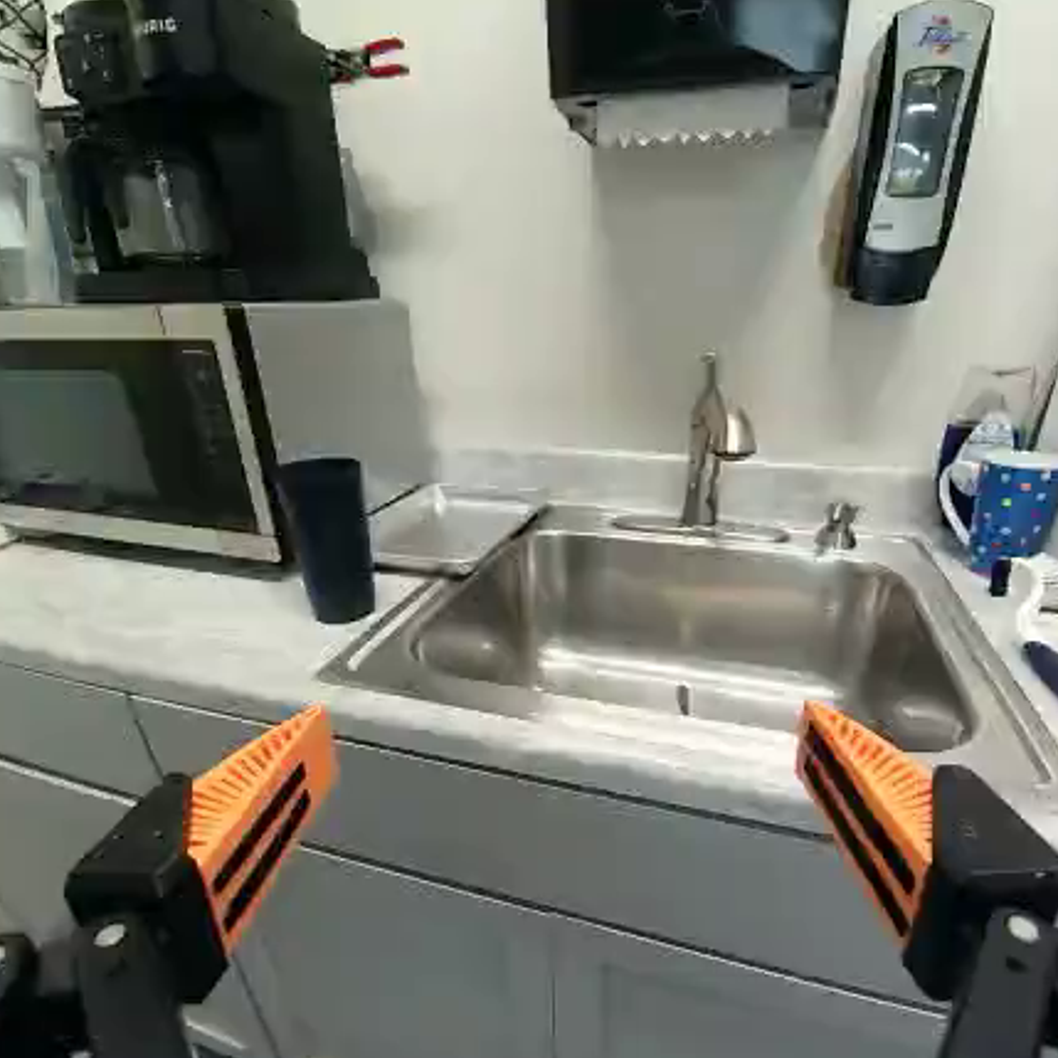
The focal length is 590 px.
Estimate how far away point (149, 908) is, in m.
0.107
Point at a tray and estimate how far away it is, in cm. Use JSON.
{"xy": [450, 531], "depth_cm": 86.4}
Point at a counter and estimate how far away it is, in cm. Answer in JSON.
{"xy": [218, 642], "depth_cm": 61.9}
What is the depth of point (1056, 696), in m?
0.512
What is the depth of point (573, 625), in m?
0.925
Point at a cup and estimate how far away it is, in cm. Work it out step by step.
Position in the image: (331, 546)
Edge pixels: (295, 545), (369, 535)
Apparent size = sqrt((369 - 295)**2 + (545 - 535)**2) = 75 px
True size ~ 7.5 cm
Depth = focal length * true size / apparent size = 590 * 7.5 / 75 = 59.0 cm
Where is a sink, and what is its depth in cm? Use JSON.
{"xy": [689, 617], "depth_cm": 87.1}
